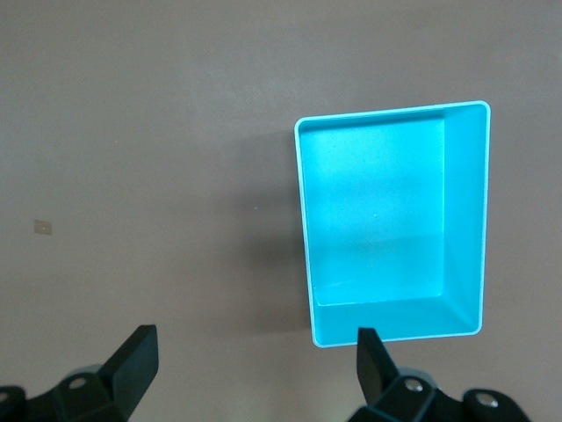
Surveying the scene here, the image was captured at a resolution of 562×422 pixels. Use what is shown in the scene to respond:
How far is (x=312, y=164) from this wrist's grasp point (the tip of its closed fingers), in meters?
0.39

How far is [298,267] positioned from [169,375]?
12.32 inches

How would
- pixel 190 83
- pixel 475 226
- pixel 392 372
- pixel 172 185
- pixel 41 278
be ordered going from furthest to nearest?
pixel 41 278 > pixel 172 185 > pixel 190 83 > pixel 475 226 > pixel 392 372

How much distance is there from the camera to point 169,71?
1.649 feet

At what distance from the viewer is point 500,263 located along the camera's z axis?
1.838 ft

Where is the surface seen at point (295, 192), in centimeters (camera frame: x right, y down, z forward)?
(1.9, -3.2, 53.9)

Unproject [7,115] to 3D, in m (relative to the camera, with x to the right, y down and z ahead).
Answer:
(-0.425, -0.149, 0.519)

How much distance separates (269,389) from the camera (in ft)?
2.03

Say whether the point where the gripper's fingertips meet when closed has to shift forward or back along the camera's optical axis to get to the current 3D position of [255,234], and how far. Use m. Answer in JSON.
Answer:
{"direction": "forward", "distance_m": 0.391}

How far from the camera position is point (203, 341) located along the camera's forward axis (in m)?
0.60

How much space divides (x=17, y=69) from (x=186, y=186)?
30.2 cm

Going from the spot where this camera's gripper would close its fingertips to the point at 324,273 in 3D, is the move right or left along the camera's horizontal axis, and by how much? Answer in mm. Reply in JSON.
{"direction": "right", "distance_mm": 80}

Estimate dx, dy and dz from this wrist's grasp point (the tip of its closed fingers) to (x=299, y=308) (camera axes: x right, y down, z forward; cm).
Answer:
(3.8, 10.4, 41.8)

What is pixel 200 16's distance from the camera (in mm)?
486

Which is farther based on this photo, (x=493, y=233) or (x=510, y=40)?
(x=493, y=233)

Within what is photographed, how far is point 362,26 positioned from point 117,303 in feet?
1.95

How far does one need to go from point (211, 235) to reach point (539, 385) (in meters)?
0.65

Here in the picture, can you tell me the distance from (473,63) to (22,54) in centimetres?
66.7

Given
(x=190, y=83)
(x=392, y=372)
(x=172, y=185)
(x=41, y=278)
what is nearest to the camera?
(x=392, y=372)

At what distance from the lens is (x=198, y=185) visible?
1.767ft

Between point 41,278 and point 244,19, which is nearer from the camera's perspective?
point 244,19

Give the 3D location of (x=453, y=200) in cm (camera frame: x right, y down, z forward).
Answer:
(25.7, -1.9, 50.9)

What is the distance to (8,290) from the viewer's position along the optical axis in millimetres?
582

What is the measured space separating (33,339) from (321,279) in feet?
1.72

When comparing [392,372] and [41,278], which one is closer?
[392,372]

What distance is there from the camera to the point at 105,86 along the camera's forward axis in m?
0.51

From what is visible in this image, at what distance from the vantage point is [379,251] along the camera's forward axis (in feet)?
1.82
